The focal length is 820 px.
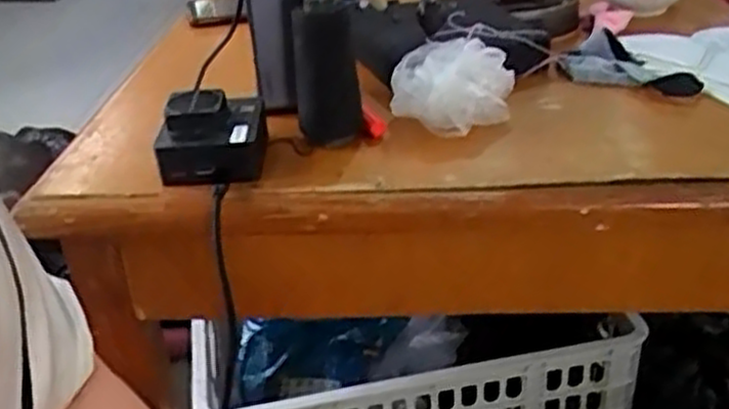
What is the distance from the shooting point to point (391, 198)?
567 mm

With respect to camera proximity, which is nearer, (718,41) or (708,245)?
(708,245)

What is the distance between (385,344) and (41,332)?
610mm

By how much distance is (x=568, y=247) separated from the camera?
56.8 centimetres

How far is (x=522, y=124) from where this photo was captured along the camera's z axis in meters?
0.68

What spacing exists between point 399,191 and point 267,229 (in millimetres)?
97

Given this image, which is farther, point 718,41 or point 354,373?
point 354,373

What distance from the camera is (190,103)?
601 millimetres

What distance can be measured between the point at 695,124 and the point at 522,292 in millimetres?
195

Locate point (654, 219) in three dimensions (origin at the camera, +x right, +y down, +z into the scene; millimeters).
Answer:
(198, 10, 546)

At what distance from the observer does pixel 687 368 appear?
1.00 metres

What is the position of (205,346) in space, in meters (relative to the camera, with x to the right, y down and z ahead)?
(-0.175, 0.156, 0.909)

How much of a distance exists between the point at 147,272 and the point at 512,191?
0.913ft

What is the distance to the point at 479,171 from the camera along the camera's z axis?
0.58 metres

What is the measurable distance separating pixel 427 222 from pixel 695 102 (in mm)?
255

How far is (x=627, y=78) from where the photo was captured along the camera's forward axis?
68.4cm

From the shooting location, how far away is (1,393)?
0.30 metres

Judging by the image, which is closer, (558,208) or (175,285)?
(558,208)

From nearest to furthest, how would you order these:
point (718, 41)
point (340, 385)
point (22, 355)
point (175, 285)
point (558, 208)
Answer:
point (22, 355) → point (558, 208) → point (175, 285) → point (718, 41) → point (340, 385)

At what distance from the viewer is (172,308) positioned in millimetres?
630

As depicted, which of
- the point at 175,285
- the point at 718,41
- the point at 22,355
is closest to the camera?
the point at 22,355

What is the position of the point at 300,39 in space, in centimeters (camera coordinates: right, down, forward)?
(-4.7, -12.1, 60.1)

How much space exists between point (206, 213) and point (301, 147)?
95 mm
